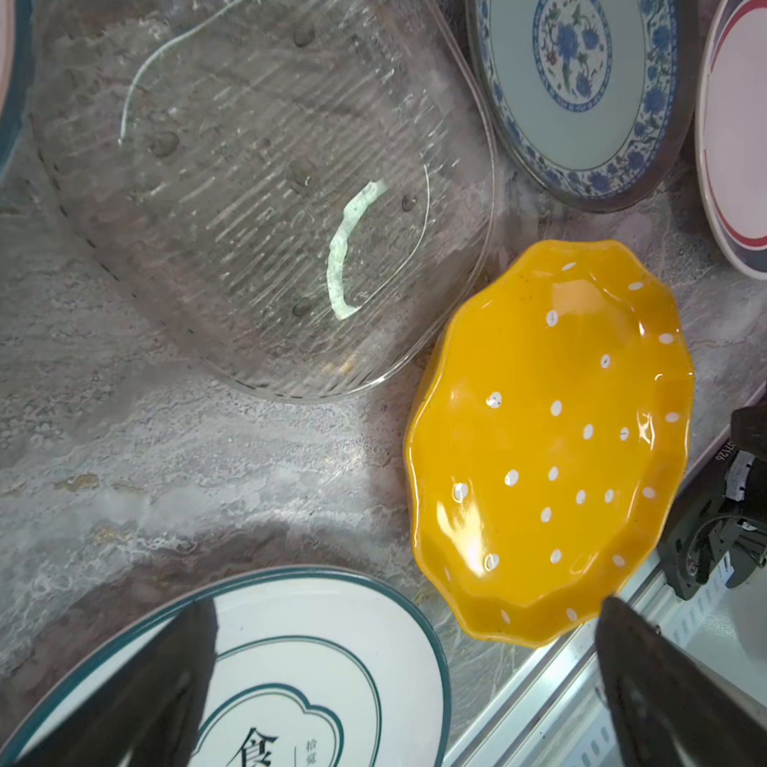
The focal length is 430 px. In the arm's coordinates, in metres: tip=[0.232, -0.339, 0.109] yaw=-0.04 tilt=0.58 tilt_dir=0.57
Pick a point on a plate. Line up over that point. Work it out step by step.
Plate: pixel (545, 449)
Where the gripper would land: (298, 474)
Offset right in the picture ≈ 0.130 m
Offset up in the picture ≈ -0.007 m (as if seen from straight overhead; perspective puts the point's pixel above the landing spot)
Picture right, in the arm's axes = (cos(yaw), sin(yaw)) = (cos(-0.04), sin(-0.04)) = (0.999, -0.040)
Picture up, in the arm's axes = (-sin(yaw), cos(yaw)) = (0.040, 0.999)
Move = offset right · picture right + offset up · picture up = 0.130 · (0.999, -0.040) + (-0.007) · (0.040, 0.999) = (0.130, -0.012) m
New position = tip + move = (0.232, -0.339) + (0.130, -0.012) = (0.362, -0.351) m
Length of the move = √(0.130² + (-0.012)²) = 0.131 m
Already lined up (within 0.02 m)? 0.131 ≥ 0.02, so no
